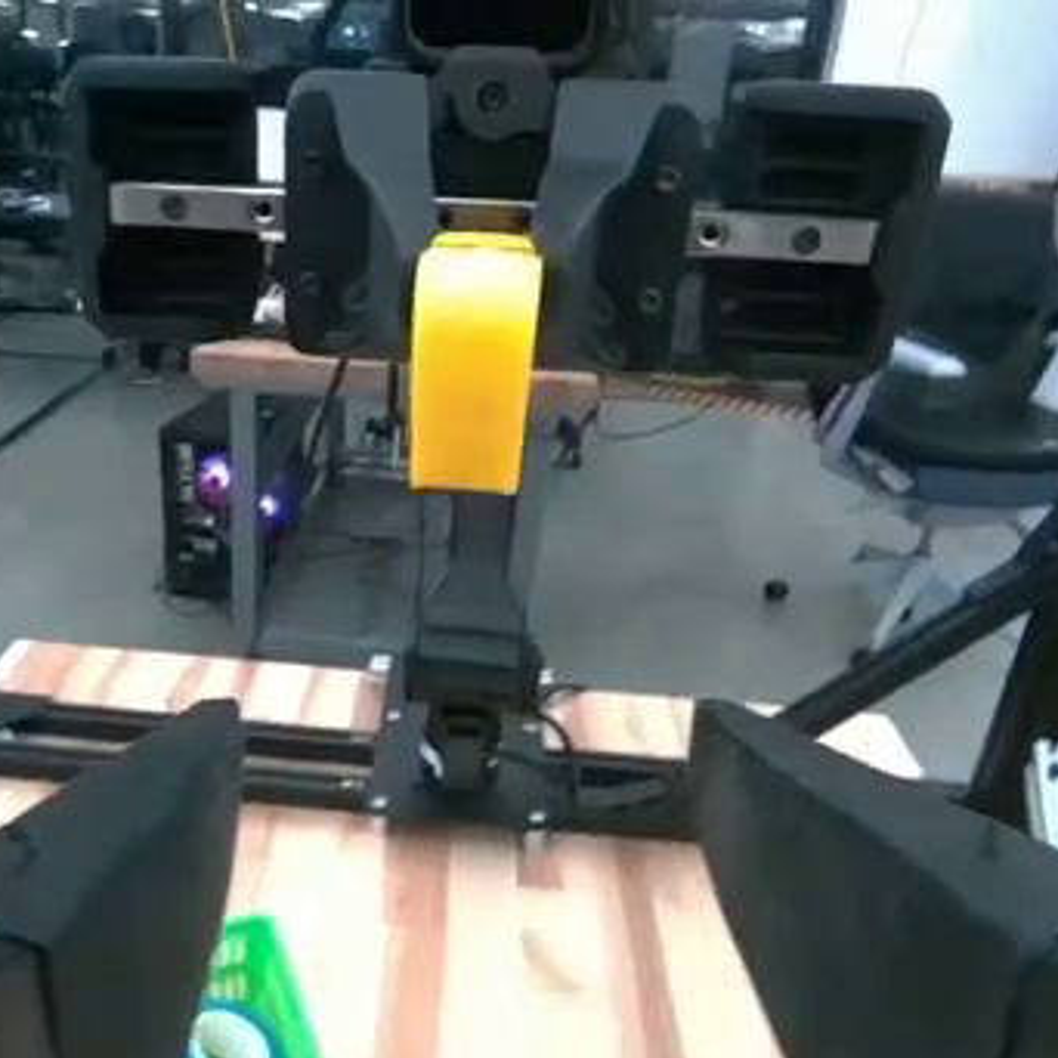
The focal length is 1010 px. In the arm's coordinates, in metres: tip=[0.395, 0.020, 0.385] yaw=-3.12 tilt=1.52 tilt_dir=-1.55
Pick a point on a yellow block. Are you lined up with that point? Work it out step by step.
Yellow block: at (474, 366)
Going straight down, the gripper lands: below the picture
Offset right in the picture ≈ 0.002 m
Offset up in the picture ≈ 0.050 m
Picture right, in the arm's axes = (cos(yaw), sin(yaw)) = (cos(-3.12), sin(-3.12)) = (-1.000, -0.022)
Picture up, in the arm's axes = (-sin(yaw), cos(yaw)) = (0.022, -1.000)
Move = offset right × picture right + offset up × picture up = 0.002 × (-1.000, -0.022) + 0.050 × (0.022, -1.000) = (-0.001, -0.050) m
Target = tip + move = (0.395, 0.020) + (-0.001, -0.050) = (0.394, -0.030) m
Distance to move = √((-0.001)² + (-0.050)²) = 0.050 m
Lined up (within 0.02 m)? 0.050 ≥ 0.02, so no
